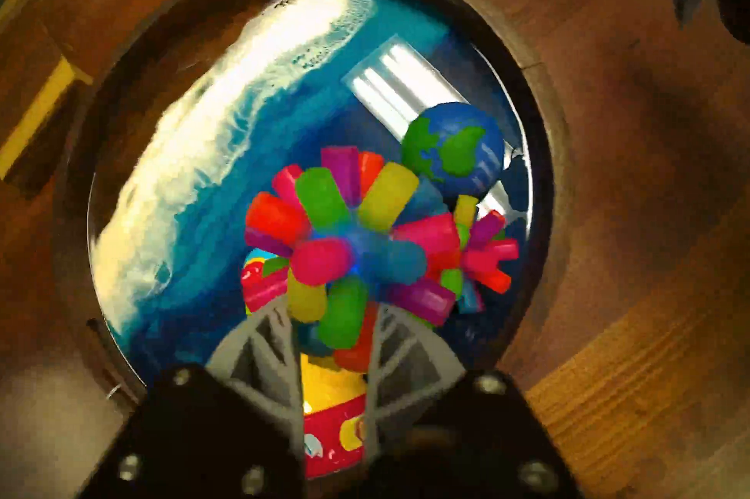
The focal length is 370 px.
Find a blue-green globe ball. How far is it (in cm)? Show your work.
Location: (452, 145)
Edge pixels: (417, 117), (497, 180)
Size in pixels = sqrt((497 - 417)^2 + (180 - 117)^2) = 102 px
Real size ≈ 5.9 cm
Distance from the camera = focal length * real size / size in pixels = 370 * 5.9 / 102 = 21.4 cm
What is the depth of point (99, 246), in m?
0.344
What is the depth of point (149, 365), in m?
0.309
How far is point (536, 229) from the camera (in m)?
0.236
